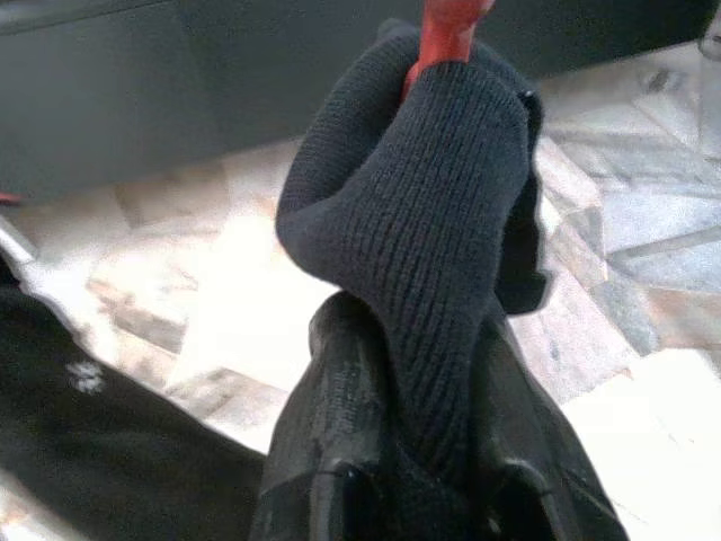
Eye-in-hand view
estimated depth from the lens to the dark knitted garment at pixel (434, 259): 61mm
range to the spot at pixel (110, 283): 1112mm
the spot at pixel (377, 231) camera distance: 63mm
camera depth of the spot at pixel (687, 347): 860mm
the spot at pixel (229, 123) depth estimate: 985mm
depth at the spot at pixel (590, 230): 1063mm
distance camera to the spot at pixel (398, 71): 92mm
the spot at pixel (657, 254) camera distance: 1001mm
